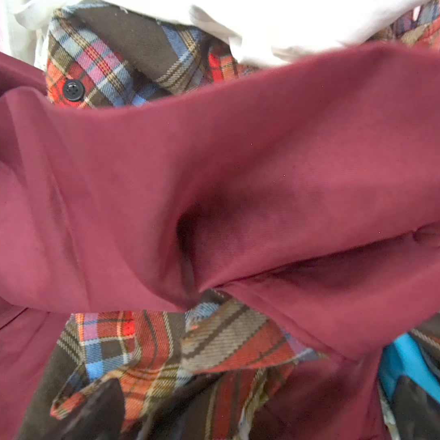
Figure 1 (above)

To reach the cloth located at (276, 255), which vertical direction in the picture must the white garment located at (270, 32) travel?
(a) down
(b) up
a
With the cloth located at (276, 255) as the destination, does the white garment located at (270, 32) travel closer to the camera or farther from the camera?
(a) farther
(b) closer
b
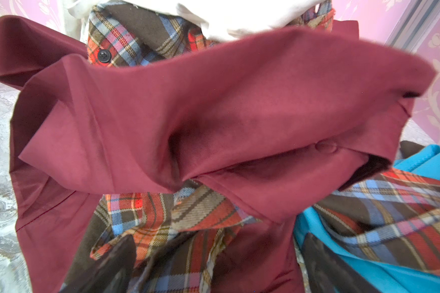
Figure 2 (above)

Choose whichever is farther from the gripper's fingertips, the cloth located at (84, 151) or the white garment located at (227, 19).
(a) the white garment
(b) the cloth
a
